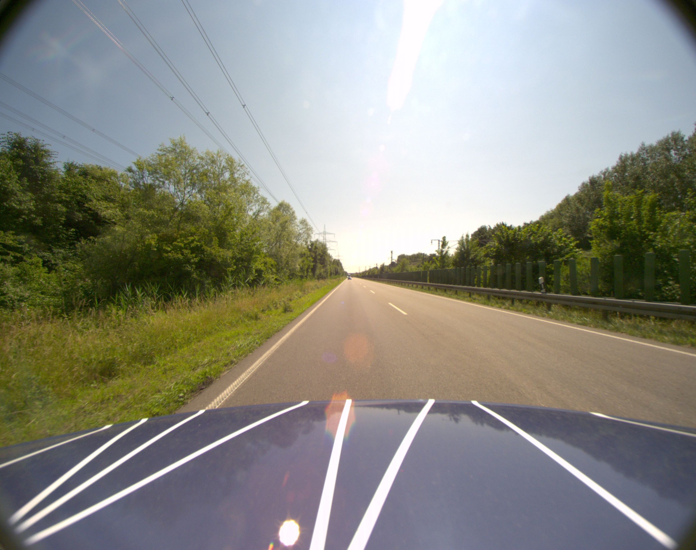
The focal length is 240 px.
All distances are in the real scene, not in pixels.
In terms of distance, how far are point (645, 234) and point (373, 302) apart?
11.4 metres

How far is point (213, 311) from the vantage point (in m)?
7.78

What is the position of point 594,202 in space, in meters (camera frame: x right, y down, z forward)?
(40.26, -12.41, 40.21)

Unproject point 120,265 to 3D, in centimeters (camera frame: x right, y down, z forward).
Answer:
(-1182, -64, 1266)

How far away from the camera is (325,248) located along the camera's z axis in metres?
63.2

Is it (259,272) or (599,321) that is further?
(259,272)

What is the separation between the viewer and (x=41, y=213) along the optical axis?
65.6 ft

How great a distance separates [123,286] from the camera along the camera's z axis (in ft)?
46.3

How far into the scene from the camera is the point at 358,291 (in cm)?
2457

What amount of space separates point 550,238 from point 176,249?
64.8 feet

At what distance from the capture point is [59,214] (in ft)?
65.4

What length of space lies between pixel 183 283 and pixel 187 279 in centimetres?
36

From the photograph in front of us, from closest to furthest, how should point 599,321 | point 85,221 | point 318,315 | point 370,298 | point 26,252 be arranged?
point 599,321, point 318,315, point 370,298, point 26,252, point 85,221

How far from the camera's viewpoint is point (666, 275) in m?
7.56

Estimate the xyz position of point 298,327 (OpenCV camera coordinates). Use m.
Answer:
(-1.68, 1.65, 8.06)

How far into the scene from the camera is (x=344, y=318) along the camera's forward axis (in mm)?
9536

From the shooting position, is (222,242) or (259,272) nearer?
(222,242)

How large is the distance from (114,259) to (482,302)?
18.9m

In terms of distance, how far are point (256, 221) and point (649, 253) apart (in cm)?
2313

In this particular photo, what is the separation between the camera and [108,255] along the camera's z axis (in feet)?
39.4

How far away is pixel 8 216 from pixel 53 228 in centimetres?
321

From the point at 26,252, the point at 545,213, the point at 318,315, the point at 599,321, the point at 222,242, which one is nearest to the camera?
the point at 599,321

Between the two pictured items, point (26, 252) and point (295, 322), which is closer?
point (295, 322)
